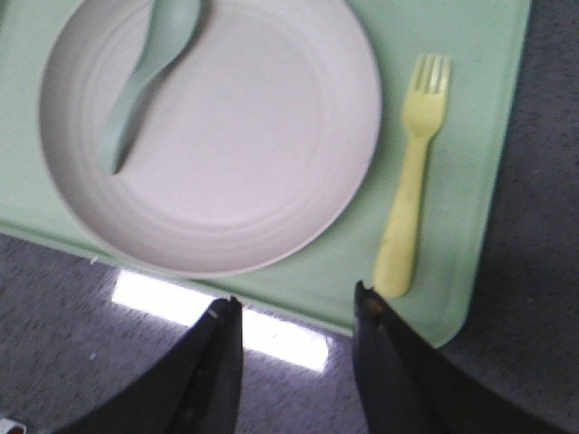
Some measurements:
the light-green tray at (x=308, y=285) forward distance from tips along the tool axis	15.6 centimetres.
the cream-white plate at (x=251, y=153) left/right of gripper	Left.
pre-approach TCP alignment for the grey-green spoon	8.6 centimetres left / 8.3 centimetres up.
axial distance tip to the cream-white plate	20.2 centimetres.
camera depth of the grey-green spoon	32.2 centimetres.
the light-green tray left-right relation to gripper	Right.
